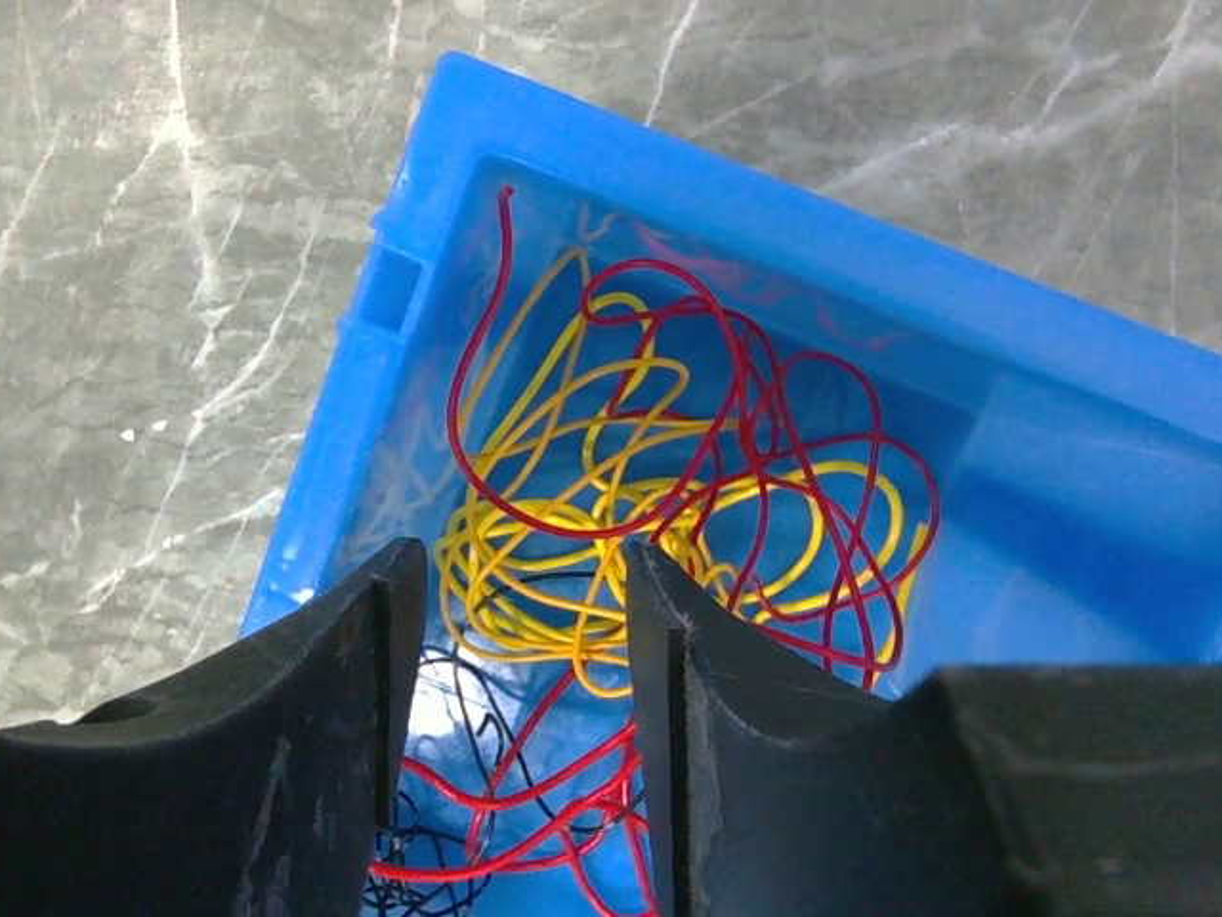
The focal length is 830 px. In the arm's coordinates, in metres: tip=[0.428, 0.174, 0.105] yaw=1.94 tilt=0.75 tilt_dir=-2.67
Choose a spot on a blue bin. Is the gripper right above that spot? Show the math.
Blue bin: at (1140, 467)
Spot straight below the gripper: (568, 485)
Error right in the picture ≈ 0.112 m
Error up in the picture ≈ 0.016 m
Picture right, in the arm's axes = (cos(yaw), sin(yaw)) = (cos(1.94), sin(1.94)) = (-0.361, 0.933)
Picture up, in the arm's axes = (-sin(yaw), cos(yaw)) = (-0.933, -0.361)
Move = error right × picture right + error up × picture up = 0.112 × (-0.361, 0.933) + 0.016 × (-0.933, -0.361) = (-0.055, 0.099) m
Target = tip + move = (0.428, 0.174) + (-0.055, 0.099) = (0.373, 0.273) m
Length of the move = √((-0.055)² + 0.099²) = 0.113 m
Lined up (within 0.02 m)? 0.113 ≥ 0.02, so no
